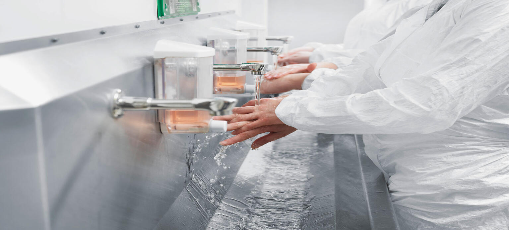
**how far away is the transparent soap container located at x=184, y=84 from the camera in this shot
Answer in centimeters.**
119.4 centimetres

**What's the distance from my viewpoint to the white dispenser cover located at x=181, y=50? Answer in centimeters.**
116.2 centimetres

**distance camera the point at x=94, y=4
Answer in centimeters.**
115.6 centimetres

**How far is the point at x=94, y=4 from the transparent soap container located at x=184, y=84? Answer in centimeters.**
23.9 centimetres

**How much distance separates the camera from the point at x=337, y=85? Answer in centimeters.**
164.2 centimetres

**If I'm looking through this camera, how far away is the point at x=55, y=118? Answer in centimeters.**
89.5 centimetres

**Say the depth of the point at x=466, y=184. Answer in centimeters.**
128.8 centimetres

